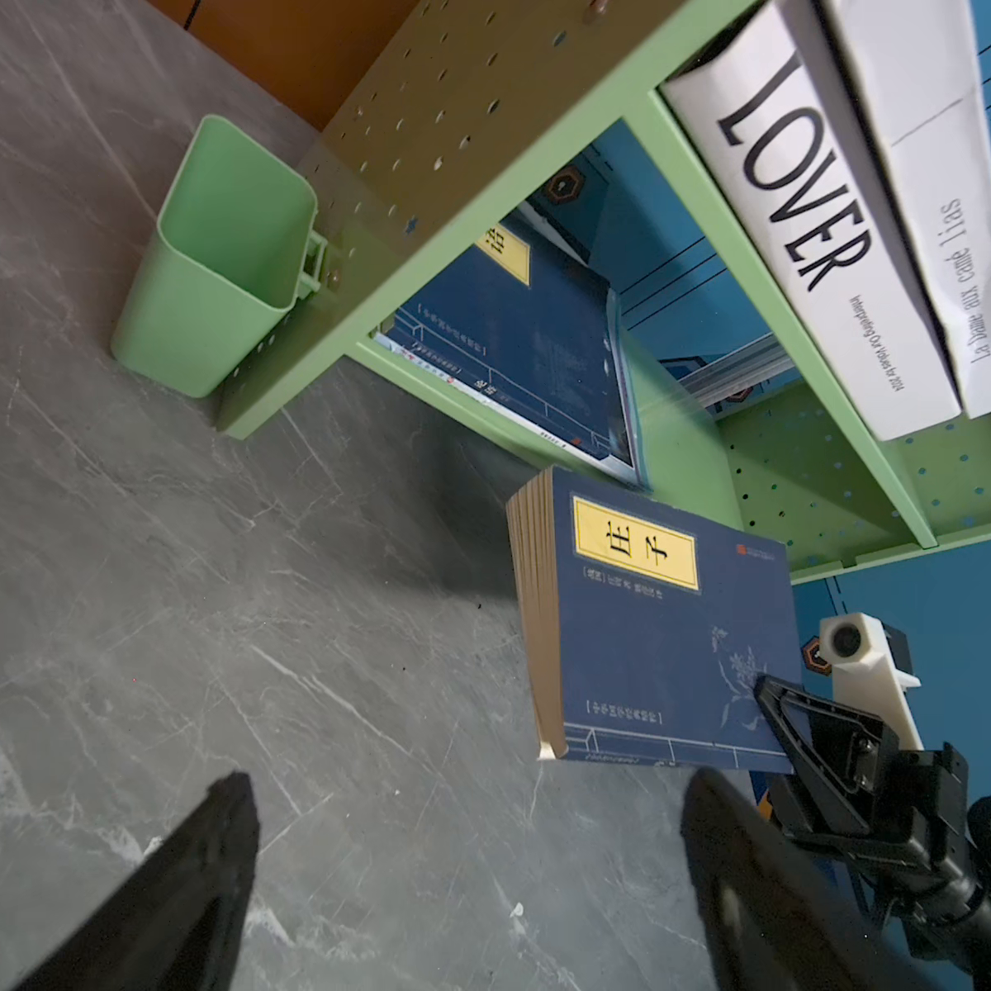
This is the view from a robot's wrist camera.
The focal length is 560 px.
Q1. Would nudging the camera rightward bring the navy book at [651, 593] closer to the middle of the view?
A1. yes

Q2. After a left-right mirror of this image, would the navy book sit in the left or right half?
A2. left

